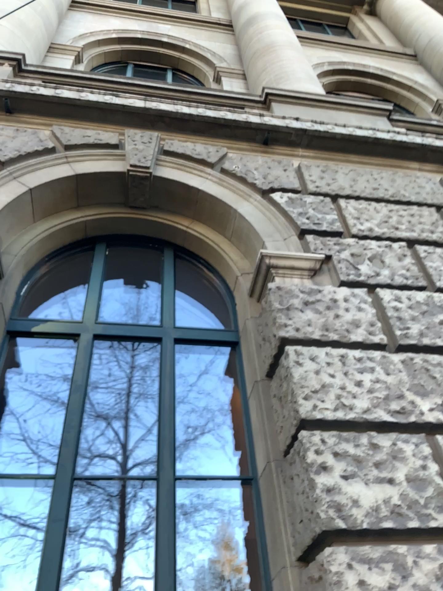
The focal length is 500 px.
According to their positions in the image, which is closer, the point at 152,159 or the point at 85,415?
the point at 85,415

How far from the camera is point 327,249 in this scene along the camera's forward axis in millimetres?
3379

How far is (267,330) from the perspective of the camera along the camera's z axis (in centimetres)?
309

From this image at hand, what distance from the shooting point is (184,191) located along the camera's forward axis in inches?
153

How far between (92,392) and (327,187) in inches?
93.8

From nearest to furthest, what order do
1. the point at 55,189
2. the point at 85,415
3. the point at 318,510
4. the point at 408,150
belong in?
the point at 318,510 → the point at 85,415 → the point at 55,189 → the point at 408,150

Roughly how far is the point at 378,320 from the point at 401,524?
118 centimetres

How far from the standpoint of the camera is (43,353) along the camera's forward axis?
179 inches

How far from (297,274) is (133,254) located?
167 cm

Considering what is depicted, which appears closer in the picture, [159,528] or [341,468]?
[341,468]

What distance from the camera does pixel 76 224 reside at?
3.70 meters

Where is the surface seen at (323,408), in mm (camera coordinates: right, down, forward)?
(499, 579, 2416)

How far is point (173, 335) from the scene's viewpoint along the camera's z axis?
11.1 ft

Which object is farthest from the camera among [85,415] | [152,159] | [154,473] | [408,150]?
[408,150]

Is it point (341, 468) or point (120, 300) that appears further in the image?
point (120, 300)

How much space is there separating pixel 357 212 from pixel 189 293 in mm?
1708

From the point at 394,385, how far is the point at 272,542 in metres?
1.01

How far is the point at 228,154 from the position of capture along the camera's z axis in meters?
4.10

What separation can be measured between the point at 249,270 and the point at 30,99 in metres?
2.27

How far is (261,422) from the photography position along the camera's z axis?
2822 millimetres

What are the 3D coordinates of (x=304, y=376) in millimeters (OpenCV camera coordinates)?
(429, 442, 2531)

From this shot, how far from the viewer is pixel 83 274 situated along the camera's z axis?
408 cm

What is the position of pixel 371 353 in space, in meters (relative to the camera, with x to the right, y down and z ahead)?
(0.83, 0.35, 2.73)
